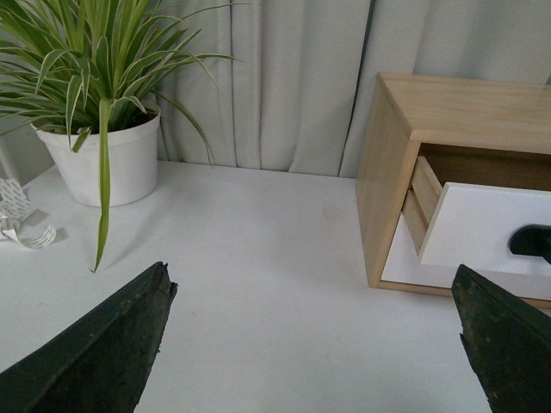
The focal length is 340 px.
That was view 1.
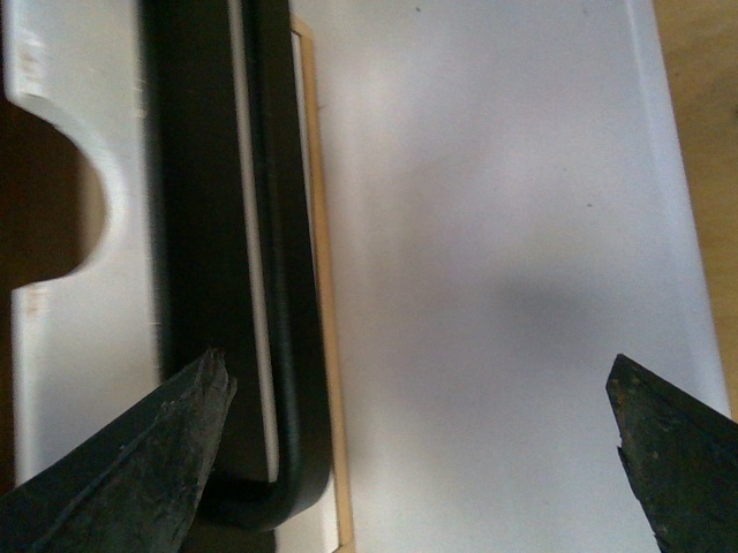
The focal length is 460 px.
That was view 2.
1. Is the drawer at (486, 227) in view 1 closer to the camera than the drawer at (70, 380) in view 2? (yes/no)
no
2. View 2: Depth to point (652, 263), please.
20.4 centimeters
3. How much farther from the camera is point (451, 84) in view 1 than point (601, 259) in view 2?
27.5 centimeters
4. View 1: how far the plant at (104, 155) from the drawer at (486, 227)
39.5 centimeters
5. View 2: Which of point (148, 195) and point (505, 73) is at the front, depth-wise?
point (148, 195)
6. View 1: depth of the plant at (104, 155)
39.8 centimeters
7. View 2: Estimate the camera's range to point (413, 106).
28.1 centimeters
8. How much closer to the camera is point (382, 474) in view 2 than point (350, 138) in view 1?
33.2 centimeters
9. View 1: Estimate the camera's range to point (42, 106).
45.5 centimeters
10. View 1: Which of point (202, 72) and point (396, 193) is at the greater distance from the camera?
point (202, 72)
